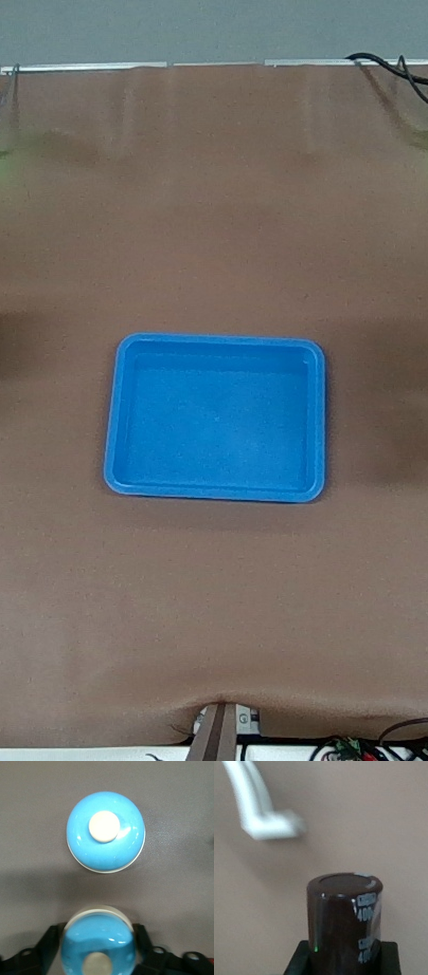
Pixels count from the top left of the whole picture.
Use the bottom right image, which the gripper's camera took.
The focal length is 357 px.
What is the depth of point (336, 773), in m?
0.221
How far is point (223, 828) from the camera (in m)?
0.221
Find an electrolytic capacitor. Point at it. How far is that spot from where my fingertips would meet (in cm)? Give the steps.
Where the fingertips would meet: pixel (347, 974), depth ≈ 16.4 cm
Electrolytic capacitor: pixel (344, 938), depth ≈ 12.6 cm
Forward = object depth - fingertip depth = 12.6 - 16.4 = -3.8 cm
Right of the fingertips ≈ 0.2 cm
Down from the fingertips ≈ -2.7 cm
Total distance = √(forward² + right² + down²) = √((-3.8)² + 0.2² + (-2.7)²) = 4.7 cm
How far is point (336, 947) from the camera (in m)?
0.127
